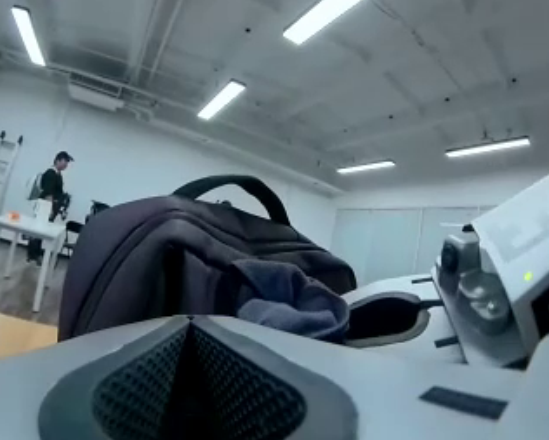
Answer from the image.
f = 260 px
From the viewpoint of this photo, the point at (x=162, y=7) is 2.31 m away.
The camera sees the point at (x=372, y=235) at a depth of 5.91 m.
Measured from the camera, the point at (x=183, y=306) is 0.14 m away.
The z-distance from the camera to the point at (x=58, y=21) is 2.17 m.
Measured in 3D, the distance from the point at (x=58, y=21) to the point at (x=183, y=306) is 4.43 m.
